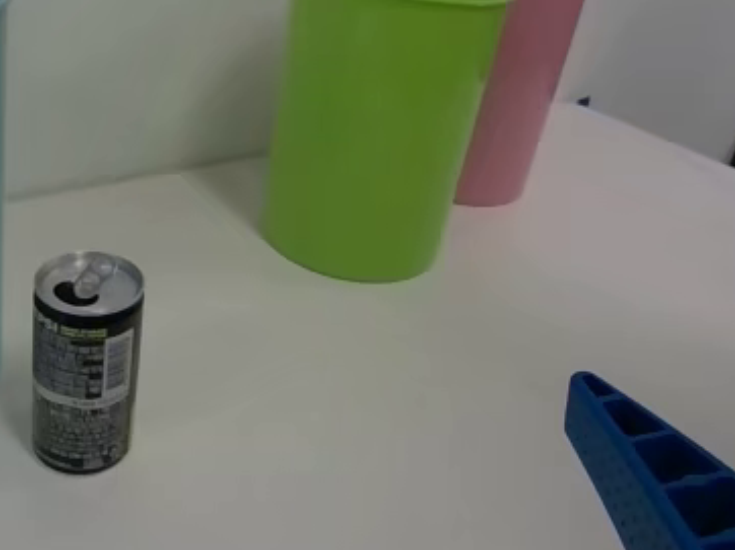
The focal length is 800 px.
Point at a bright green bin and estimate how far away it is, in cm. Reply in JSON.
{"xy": [380, 90], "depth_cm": 54.4}
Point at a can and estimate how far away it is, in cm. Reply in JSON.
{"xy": [86, 321], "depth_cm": 36.3}
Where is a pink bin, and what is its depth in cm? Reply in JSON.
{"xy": [537, 37], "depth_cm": 68.9}
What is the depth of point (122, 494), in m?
0.40
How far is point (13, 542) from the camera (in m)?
0.36
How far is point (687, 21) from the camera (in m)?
1.15
